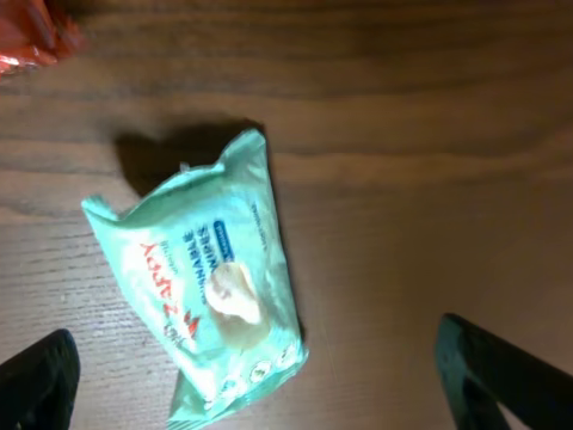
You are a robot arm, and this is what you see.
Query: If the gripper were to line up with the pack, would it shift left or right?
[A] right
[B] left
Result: B
